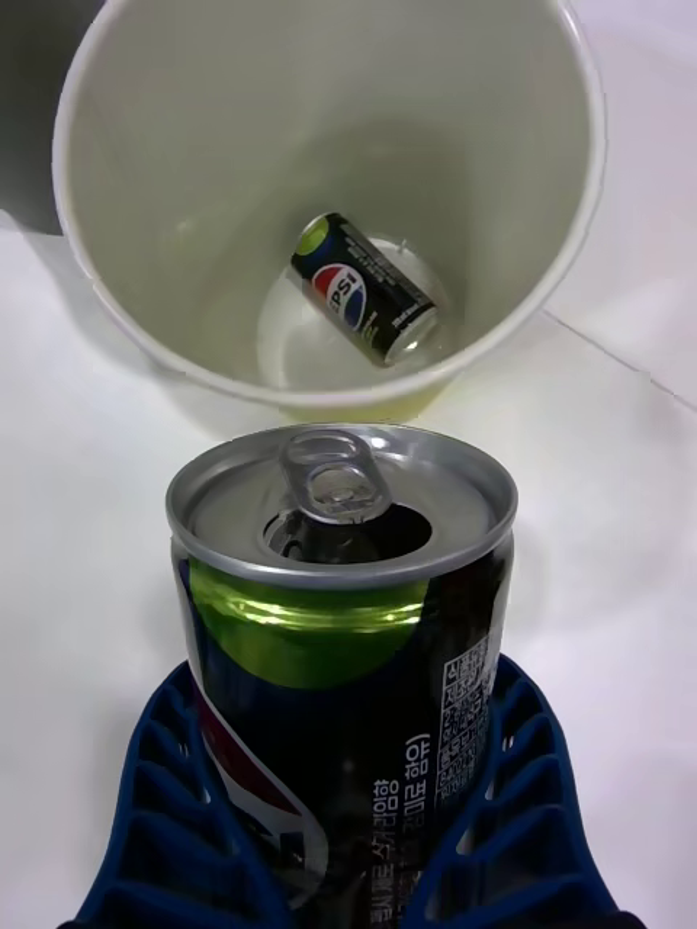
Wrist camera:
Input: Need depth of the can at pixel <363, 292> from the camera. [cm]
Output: Around 38.8 cm
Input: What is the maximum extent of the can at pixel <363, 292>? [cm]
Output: Around 11.5 cm
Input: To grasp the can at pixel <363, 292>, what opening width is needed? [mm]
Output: Around 56 mm
